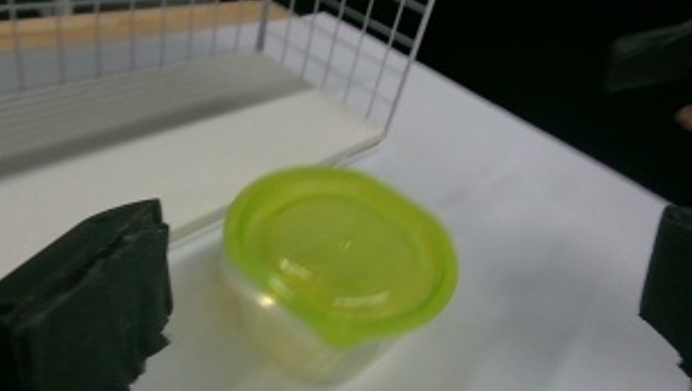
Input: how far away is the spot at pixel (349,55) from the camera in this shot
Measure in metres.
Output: 0.541 m
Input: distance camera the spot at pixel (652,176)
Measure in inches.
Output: 26.9 in
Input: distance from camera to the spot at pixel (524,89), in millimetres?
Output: 747 mm
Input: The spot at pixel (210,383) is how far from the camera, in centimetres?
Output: 21.7 cm
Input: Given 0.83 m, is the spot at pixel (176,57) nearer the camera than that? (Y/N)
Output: Y
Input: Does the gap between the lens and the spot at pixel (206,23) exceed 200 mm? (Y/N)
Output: Y
